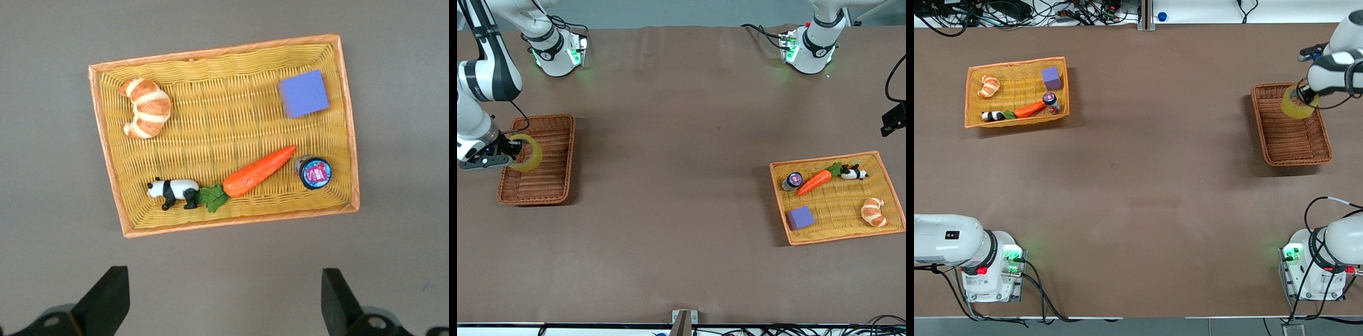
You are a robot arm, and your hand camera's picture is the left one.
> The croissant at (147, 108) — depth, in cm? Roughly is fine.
Approx. 53 cm
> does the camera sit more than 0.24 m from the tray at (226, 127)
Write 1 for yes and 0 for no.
1
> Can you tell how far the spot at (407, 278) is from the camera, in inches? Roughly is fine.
Approx. 23 in
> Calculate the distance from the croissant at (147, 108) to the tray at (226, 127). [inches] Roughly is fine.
Approx. 5 in
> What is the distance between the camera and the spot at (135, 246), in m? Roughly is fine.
Approx. 0.62 m
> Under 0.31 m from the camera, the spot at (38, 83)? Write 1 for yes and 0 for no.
0
